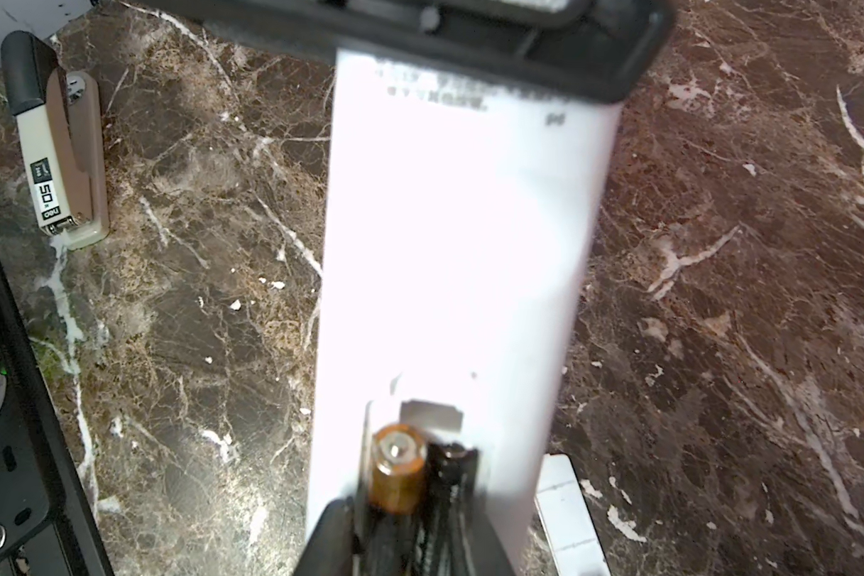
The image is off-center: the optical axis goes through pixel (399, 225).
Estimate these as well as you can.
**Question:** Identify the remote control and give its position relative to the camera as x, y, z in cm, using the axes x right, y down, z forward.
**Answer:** [1.1, 0.0, 8.4]

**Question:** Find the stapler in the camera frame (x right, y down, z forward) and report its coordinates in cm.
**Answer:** [-23.8, -6.2, 33.8]

